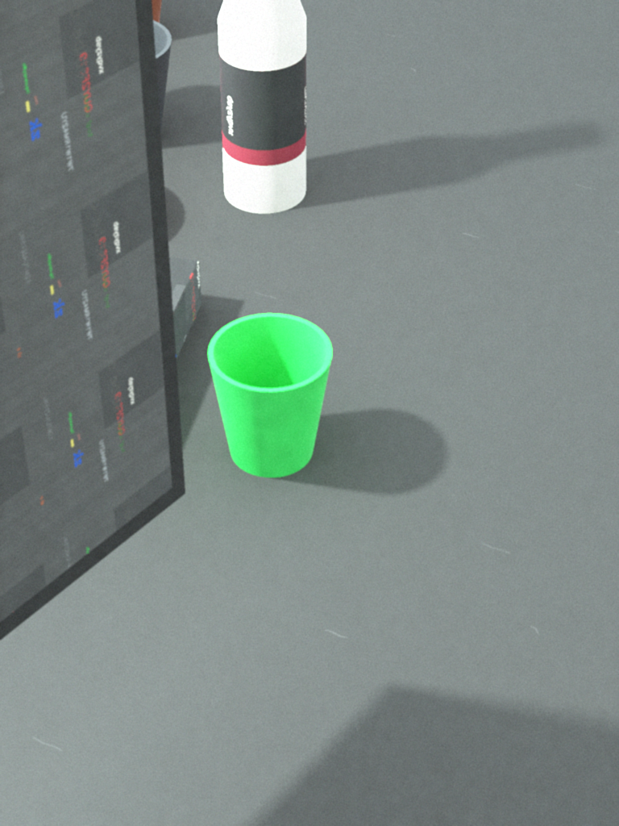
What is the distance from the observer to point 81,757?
0.759 metres

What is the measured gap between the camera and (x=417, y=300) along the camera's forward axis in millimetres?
1039

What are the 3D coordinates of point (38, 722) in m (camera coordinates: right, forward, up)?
(-0.136, 0.775, -0.155)

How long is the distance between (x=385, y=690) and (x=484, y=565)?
10.6 cm

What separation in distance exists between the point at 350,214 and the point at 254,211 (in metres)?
0.070

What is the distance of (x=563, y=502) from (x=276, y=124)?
351 mm

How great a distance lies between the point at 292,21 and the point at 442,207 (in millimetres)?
182

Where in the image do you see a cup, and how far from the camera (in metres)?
(270, 415), 0.866 metres

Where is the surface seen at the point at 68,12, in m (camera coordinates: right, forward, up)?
(-0.083, 0.531, 0.138)

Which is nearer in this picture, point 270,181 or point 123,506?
point 123,506

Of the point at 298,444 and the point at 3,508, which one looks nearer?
the point at 3,508

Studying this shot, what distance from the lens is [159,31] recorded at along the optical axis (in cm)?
116.6

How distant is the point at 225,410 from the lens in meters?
0.883

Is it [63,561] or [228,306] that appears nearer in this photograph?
[63,561]

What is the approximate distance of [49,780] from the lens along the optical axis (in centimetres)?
74.9

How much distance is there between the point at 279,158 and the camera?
1088 millimetres

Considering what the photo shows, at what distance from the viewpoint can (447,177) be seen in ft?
3.783

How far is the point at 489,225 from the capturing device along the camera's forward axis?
110.6 centimetres
